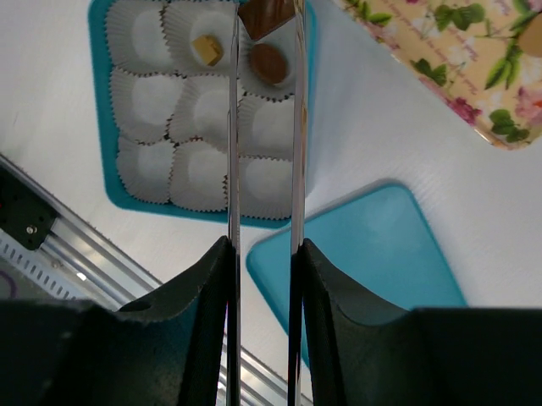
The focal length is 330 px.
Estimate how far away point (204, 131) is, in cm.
30.8
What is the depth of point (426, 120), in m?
0.286
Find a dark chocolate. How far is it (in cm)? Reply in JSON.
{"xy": [264, 17], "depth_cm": 18.6}
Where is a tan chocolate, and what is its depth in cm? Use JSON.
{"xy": [206, 48], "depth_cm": 28.5}
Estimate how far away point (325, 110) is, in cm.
30.1
